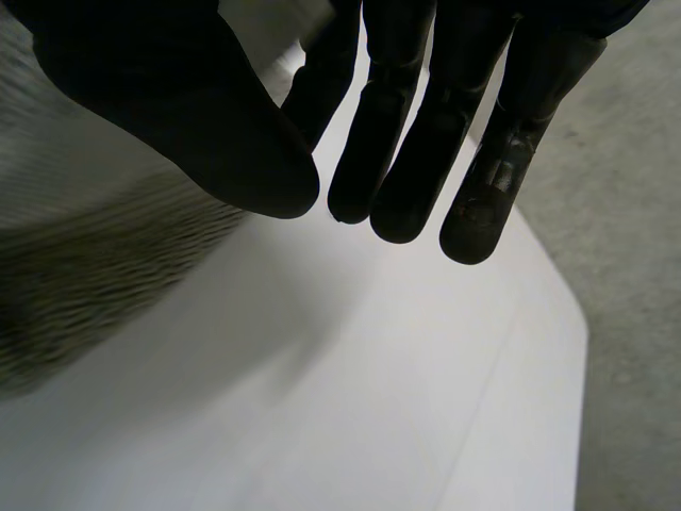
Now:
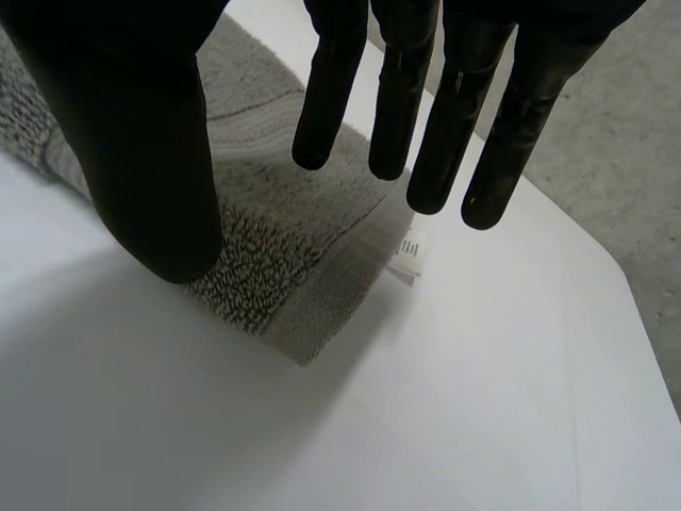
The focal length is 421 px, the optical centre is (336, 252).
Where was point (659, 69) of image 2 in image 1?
[678, 141]
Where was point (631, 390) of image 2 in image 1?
[534, 454]
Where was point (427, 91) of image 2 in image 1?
hidden
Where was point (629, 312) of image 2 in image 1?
[572, 373]
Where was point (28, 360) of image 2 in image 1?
out of view
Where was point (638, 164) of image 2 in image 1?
[632, 230]
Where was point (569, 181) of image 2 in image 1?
[561, 228]
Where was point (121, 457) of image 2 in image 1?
out of view
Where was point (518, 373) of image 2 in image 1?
[409, 423]
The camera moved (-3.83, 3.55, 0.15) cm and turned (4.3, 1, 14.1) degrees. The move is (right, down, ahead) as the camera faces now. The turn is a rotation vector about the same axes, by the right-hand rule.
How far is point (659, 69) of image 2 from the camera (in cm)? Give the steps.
Match in image 1: (678, 141)
Lens distortion: small
Corrected for the turn = (678, 141) rotated by (-4.3, -1, -14.1) degrees = (626, 100)
Shift in x = 626 - 659 = -33 px
Pixels from centre = 626 - 336 = 290 px
Depth = (focal length × move right - pixels from centre × move ahead) / shift = (421 × (-3.83) - 290 × 0.15) / (-33) = (-1612.43 - 43.5) / (-33) = -1655.93 / (-33) = 50.2 cm
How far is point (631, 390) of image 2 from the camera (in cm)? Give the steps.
Match in image 1: (534, 454)
Lens distortion: small
Corrected for the turn = (534, 454) rotated by (-4.3, -1, -14.1) degrees = (580, 436)
Shift in x = 580 - 631 = -51 px
Pixels from centre = 580 - 336 = 244 px
Depth = (focal length × move right - pixels from centre × move ahead) / shift = (421 × (-3.83) - 244 × 0.15) / (-51) = (-1612.43 - 36.6) / (-51) = -1649.03 / (-51) = 32.3 cm
